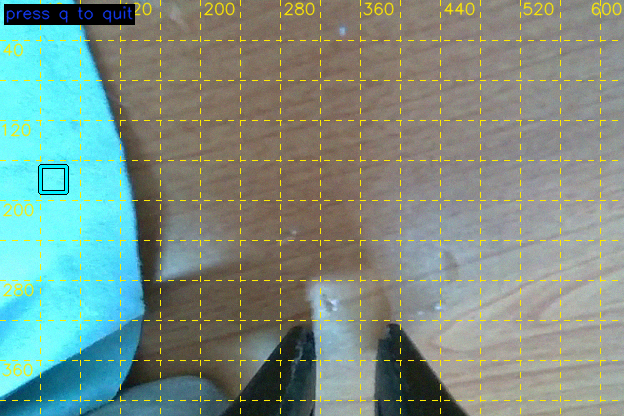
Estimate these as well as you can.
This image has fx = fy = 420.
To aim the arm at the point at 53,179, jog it 2 inches to the left and 2 inches up.
